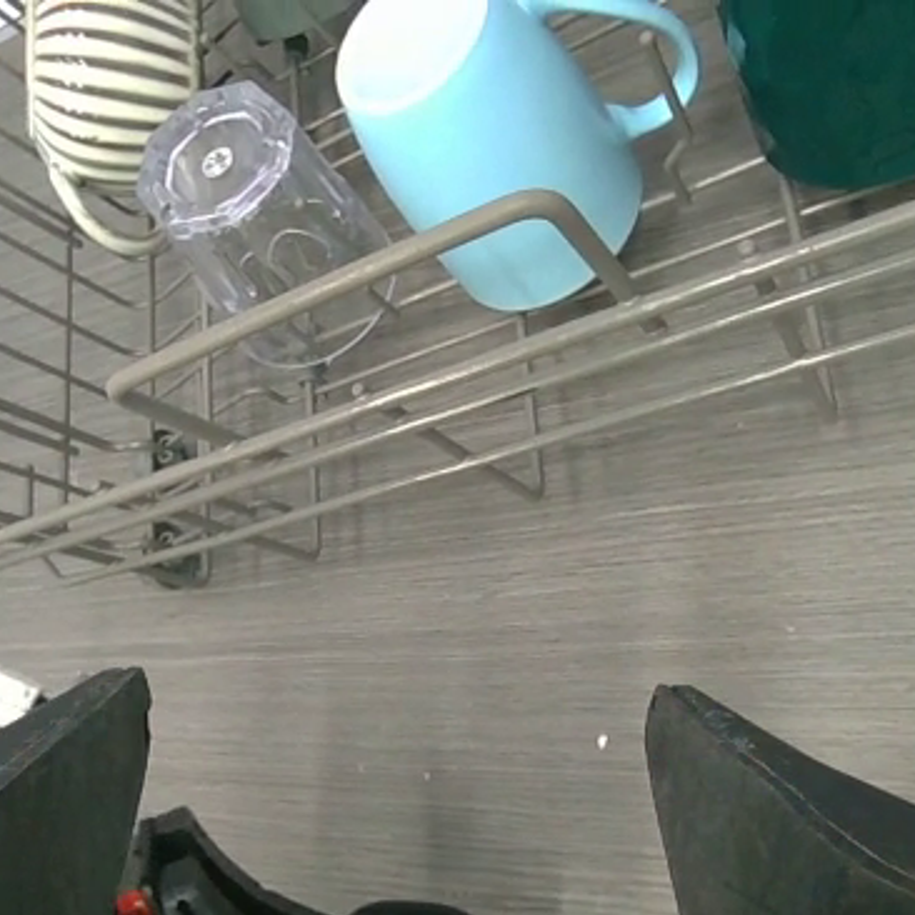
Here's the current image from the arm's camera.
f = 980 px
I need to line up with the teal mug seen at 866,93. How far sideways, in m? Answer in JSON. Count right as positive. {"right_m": 0.137}
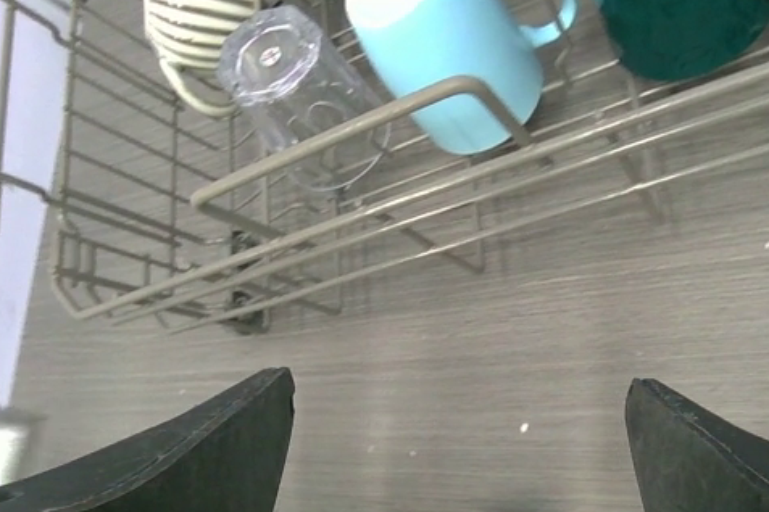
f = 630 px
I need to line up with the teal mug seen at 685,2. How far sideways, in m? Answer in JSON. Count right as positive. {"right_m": 0.103}
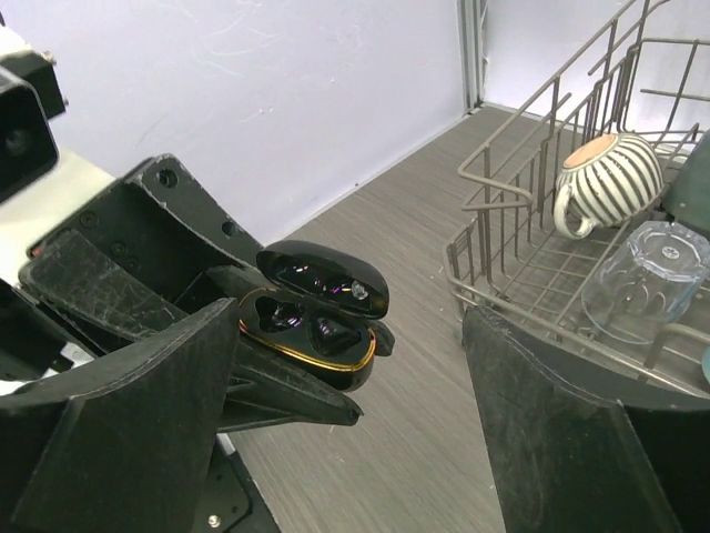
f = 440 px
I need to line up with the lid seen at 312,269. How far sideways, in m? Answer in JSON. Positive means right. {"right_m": -0.013}
